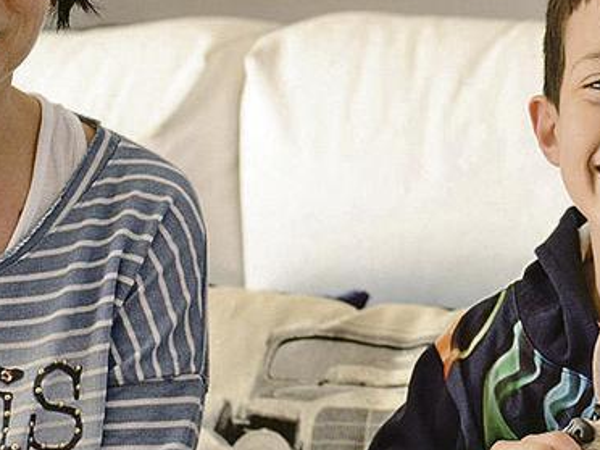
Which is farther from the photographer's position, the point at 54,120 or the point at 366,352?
the point at 366,352

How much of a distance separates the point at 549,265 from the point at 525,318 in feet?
0.14

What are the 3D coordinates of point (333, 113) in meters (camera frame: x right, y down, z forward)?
(0.04, -0.12, 1.88)

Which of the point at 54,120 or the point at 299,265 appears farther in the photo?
the point at 299,265

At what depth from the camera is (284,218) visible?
6.17ft

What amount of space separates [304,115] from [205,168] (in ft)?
0.46

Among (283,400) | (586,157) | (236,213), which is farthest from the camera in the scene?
(236,213)

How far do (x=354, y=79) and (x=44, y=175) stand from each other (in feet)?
2.22

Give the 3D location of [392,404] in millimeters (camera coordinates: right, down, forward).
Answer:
(86, 166, 1570)

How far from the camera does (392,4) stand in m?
3.23

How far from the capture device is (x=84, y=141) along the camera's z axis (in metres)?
1.33

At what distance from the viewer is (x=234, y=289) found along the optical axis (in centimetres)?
177

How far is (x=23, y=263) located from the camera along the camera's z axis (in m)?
1.25

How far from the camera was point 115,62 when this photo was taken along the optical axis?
206cm

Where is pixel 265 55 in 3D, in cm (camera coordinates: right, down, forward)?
(-4, -20, 197)

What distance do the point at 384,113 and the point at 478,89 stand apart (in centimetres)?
11

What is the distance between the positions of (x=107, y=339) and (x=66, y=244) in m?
0.08

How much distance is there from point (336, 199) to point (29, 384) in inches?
26.3

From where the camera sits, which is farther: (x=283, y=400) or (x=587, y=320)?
(x=283, y=400)

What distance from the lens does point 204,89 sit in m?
1.98

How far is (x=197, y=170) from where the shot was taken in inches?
77.1

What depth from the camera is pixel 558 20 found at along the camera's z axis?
1.23m

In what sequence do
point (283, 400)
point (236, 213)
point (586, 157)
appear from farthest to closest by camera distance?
1. point (236, 213)
2. point (283, 400)
3. point (586, 157)
